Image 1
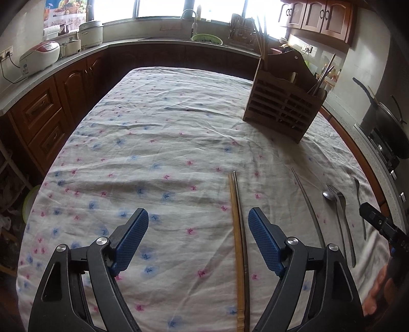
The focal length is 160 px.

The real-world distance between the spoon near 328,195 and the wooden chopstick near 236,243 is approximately 208 millimetres.
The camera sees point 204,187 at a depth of 192 millimetres.
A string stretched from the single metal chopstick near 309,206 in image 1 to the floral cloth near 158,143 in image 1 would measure 254 millimetres.
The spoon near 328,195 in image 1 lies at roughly 209 millimetres from the camera.
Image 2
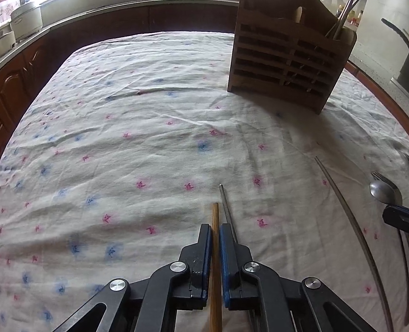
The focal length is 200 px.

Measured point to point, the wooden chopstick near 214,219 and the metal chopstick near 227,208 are 17 millimetres apart.
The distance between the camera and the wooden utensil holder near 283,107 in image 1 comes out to 263 millimetres.
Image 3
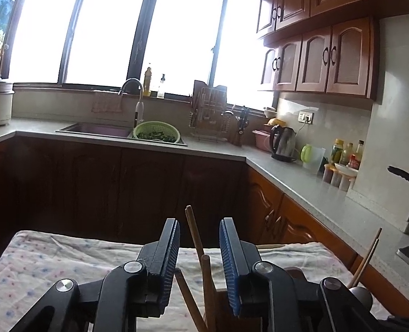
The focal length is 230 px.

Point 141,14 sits 1650 millimetres from the camera.
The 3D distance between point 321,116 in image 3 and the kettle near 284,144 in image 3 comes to 375 millimetres.
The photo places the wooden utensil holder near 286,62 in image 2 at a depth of 206 millimetres.
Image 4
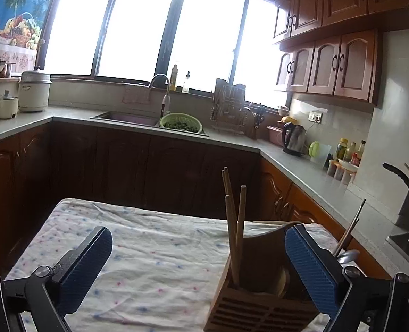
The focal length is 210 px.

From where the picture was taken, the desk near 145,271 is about 342 millimetres away.
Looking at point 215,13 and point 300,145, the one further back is point 215,13.
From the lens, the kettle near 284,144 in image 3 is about 1467 millimetres away.
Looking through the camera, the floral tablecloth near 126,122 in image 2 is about 200 millimetres away.
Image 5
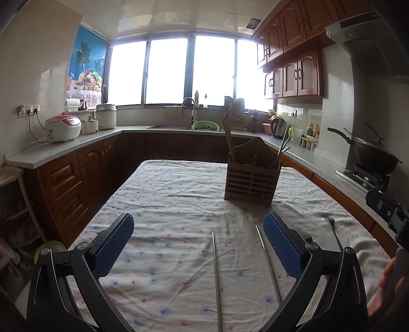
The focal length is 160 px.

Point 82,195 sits 948 millimetres from the camera.
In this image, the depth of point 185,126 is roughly 2017 millimetres.
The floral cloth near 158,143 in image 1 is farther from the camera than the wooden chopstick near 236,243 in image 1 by 80 millimetres.
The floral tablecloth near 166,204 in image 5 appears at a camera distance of 412 millimetres.
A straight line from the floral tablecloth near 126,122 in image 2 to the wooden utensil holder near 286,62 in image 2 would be 202 millimetres long.
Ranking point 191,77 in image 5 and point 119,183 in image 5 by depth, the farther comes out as point 191,77 in image 5.
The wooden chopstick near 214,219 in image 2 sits 136 millimetres from the camera.
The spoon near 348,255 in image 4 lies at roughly 223 millimetres from the camera.
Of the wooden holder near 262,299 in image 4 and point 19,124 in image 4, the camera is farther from point 19,124 in image 4.
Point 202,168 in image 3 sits 1330 millimetres from the camera.
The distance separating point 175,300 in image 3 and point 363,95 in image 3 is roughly 1048 millimetres.
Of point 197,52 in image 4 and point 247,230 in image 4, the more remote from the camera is point 197,52 in image 4.
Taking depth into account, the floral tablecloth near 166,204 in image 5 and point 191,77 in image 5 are 2140 millimetres apart.
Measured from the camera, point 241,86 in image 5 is 2061 millimetres away.
